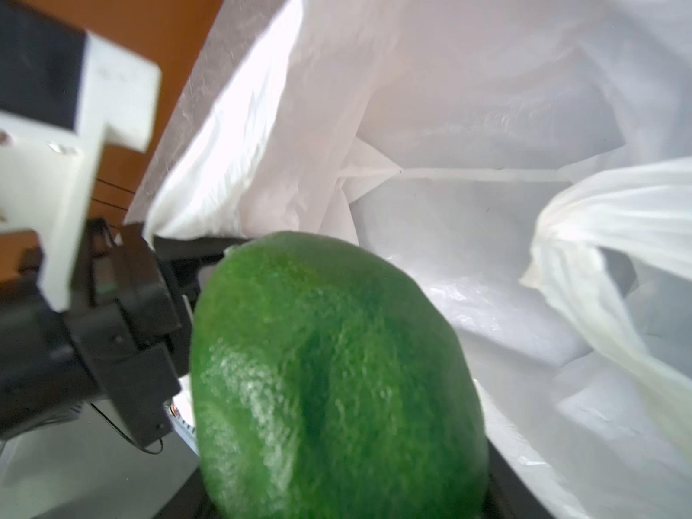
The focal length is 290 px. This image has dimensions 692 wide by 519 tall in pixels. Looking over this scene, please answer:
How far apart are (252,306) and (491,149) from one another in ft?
1.092

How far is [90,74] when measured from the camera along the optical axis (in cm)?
9.9

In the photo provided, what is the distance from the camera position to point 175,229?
134 millimetres

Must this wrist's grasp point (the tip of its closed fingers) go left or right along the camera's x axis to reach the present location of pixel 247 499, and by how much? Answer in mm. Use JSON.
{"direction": "left", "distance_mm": 20}

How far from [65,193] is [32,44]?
0.044 metres

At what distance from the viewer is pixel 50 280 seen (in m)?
0.112

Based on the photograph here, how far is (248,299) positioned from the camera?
0.063 m

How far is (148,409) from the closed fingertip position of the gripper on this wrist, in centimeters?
8.8

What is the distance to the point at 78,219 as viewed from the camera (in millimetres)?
112

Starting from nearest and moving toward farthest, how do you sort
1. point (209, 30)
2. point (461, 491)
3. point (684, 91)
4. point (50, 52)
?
1. point (461, 491)
2. point (50, 52)
3. point (684, 91)
4. point (209, 30)

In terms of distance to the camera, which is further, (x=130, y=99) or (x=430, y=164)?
(x=430, y=164)

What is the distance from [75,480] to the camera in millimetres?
483

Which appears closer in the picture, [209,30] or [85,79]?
[85,79]

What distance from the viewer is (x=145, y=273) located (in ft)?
0.386

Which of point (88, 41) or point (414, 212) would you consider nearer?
point (88, 41)

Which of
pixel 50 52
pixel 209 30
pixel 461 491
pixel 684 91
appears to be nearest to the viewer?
pixel 461 491

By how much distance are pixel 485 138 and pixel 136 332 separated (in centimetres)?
34.7

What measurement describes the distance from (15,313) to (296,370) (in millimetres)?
130

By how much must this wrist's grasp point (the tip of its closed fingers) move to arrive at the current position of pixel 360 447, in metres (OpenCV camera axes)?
(0.001, -0.016, -0.042)

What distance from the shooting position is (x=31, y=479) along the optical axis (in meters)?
0.528

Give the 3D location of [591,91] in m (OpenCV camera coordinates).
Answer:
(0.252, -0.161, 0.285)

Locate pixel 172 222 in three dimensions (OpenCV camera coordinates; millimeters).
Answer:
(-77, -16, 133)

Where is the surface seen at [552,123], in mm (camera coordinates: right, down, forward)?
(216, -134, 294)

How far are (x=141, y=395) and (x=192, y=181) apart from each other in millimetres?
85

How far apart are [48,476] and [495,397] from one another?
716mm

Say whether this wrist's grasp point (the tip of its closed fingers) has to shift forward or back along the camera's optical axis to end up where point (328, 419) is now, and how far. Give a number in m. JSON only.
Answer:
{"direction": "back", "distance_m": 0.041}

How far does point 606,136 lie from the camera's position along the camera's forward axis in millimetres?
273
